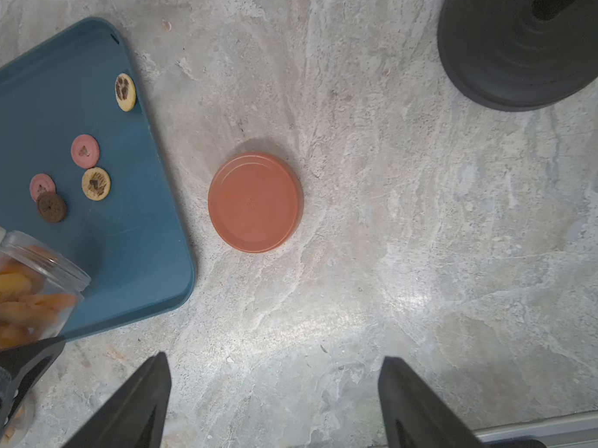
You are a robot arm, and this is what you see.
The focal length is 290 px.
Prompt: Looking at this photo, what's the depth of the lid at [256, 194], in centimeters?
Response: It's about 25.4 cm away.

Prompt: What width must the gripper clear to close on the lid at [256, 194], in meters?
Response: About 0.084 m across.

